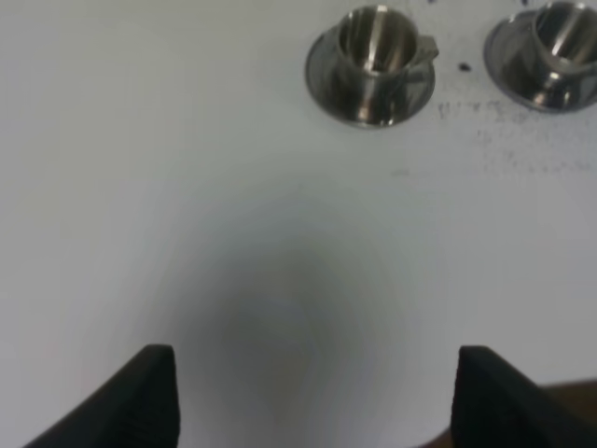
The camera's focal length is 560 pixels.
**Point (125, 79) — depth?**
around 394 millimeters

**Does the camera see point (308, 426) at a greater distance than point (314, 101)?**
no

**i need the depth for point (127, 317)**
around 328 millimeters

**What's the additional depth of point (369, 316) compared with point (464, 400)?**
around 217 millimeters

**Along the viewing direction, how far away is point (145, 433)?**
around 104 millimeters

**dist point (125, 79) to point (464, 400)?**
around 345 millimeters

